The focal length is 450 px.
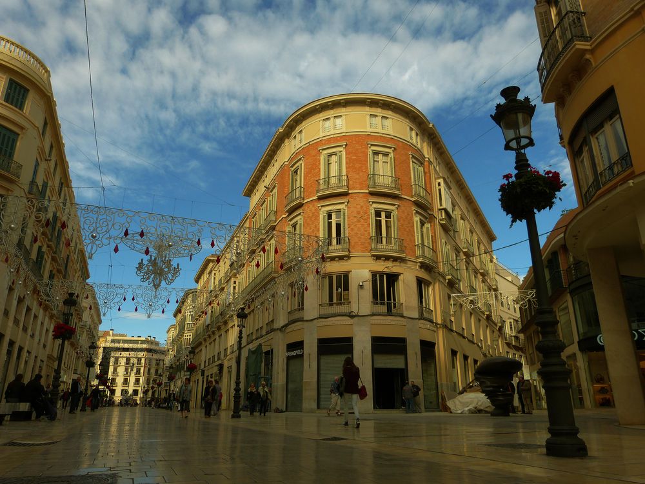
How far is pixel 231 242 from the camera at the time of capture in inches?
560

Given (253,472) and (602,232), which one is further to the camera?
(602,232)

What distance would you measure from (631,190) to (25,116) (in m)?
27.5

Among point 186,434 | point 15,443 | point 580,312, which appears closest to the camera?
point 15,443

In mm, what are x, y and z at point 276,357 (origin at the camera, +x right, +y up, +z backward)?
(-2844, -7100, -27969)

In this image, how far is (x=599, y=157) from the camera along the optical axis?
1038cm

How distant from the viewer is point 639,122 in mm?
8914

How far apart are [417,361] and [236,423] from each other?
1297cm

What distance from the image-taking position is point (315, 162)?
28641 mm

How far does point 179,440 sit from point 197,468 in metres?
3.63

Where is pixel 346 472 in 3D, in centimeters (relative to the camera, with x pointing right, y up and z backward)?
(24, -225, -444)

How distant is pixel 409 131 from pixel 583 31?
63.4 ft

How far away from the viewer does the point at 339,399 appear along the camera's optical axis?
22.4 m

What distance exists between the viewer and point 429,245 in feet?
92.8

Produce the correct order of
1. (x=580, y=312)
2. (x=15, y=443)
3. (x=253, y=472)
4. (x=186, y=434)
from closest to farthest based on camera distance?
(x=253, y=472)
(x=15, y=443)
(x=186, y=434)
(x=580, y=312)

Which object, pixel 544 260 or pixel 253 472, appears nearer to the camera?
pixel 253 472

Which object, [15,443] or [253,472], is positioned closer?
[253,472]

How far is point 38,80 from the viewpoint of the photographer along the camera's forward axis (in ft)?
82.6

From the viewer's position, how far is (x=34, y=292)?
1144 inches

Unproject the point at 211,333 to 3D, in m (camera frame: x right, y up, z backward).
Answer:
(-12.27, -10.20, -50.31)

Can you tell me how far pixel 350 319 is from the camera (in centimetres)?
2456

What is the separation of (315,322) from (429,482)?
70.8 feet

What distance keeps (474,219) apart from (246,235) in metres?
35.3
